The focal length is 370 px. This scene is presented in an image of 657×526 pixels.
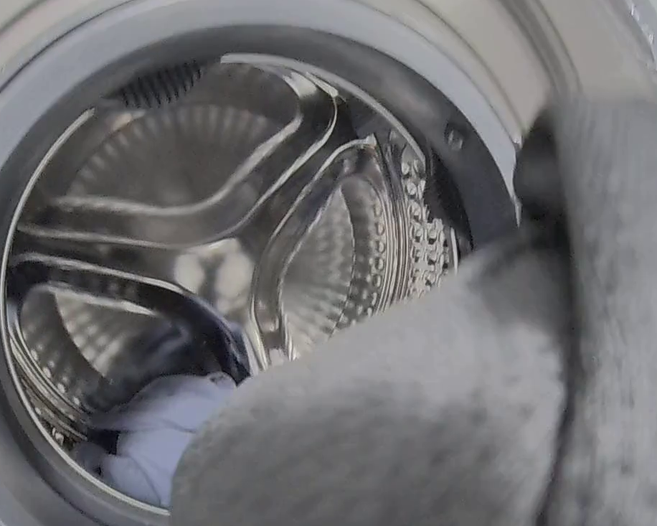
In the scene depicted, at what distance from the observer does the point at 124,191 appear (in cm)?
37.8

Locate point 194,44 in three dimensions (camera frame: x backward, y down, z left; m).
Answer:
(-0.134, -0.084, 0.052)

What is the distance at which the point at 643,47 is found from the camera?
223mm

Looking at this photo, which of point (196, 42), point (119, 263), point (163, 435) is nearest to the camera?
point (196, 42)

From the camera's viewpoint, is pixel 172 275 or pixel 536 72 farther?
pixel 172 275

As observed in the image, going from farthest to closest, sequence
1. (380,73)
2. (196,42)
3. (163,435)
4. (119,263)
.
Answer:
(119,263), (163,435), (380,73), (196,42)

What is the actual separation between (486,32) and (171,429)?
382mm

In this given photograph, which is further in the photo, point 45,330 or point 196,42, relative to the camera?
point 45,330

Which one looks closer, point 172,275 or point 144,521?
point 144,521

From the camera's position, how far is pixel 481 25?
177 millimetres

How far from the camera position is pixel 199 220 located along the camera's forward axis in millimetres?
405

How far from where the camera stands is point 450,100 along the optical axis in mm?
169

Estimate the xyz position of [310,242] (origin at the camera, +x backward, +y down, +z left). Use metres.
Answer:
(-0.473, -0.026, 0.023)

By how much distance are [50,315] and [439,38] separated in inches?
17.12

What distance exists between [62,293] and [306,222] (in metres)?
0.291

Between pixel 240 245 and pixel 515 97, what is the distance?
12.56 inches

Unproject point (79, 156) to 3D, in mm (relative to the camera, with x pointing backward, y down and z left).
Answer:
(-361, -120, 259)

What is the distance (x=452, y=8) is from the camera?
0.553ft

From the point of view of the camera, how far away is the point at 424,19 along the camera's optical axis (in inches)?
6.51

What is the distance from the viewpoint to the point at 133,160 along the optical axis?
0.380 meters

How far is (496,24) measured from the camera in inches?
7.05

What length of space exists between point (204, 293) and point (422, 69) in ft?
1.093

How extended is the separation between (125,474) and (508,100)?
387 mm
